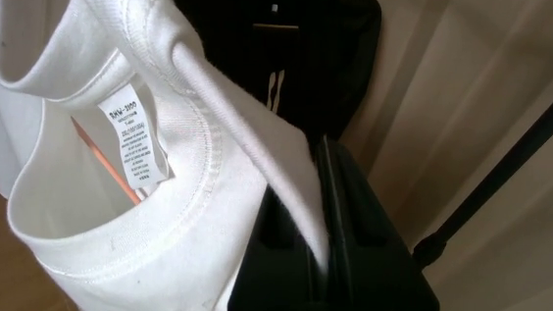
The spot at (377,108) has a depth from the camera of 740 mm.
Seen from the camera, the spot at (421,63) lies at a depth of 619 mm.
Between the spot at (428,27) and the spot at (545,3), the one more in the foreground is the spot at (545,3).
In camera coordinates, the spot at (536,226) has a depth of 575 mm.
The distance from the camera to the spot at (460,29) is 545 mm.
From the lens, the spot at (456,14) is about 539 mm away.
